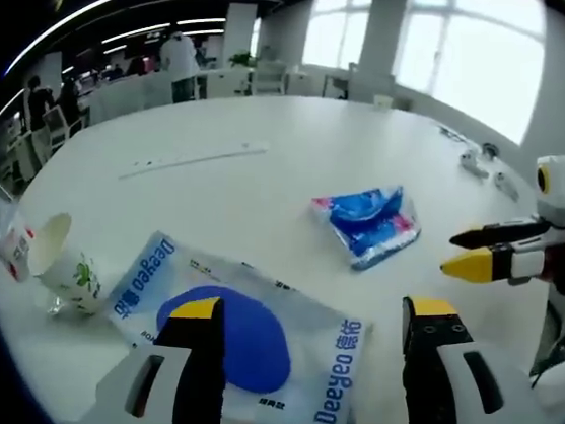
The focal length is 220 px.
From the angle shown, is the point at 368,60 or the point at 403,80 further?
the point at 368,60

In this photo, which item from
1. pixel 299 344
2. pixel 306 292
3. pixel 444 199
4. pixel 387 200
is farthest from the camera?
pixel 444 199

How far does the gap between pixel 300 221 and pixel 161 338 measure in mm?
211

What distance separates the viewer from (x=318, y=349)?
0.141m

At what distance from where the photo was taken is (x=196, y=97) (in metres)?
2.416

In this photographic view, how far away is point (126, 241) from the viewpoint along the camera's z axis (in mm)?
208

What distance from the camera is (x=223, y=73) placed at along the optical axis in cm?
242.5

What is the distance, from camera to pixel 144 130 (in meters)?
0.496

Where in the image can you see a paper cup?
(65, 269)

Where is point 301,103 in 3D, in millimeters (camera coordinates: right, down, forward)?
(71, -443, 804)

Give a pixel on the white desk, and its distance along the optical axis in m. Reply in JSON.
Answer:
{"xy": [265, 178], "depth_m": 0.330}

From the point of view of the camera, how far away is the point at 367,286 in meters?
0.194

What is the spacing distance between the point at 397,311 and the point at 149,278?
0.767 feet

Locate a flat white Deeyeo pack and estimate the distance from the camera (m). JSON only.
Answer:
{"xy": [239, 340], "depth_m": 0.139}

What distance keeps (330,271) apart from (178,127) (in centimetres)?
53.4

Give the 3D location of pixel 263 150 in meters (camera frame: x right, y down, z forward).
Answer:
(-0.039, -0.119, 0.408)

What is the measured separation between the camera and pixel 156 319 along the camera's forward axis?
0.142 meters

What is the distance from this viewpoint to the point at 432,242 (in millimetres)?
245

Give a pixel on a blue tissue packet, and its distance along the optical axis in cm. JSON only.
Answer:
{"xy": [368, 225], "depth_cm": 24.0}

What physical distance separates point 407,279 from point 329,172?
0.223 m

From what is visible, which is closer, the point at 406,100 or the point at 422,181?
the point at 422,181
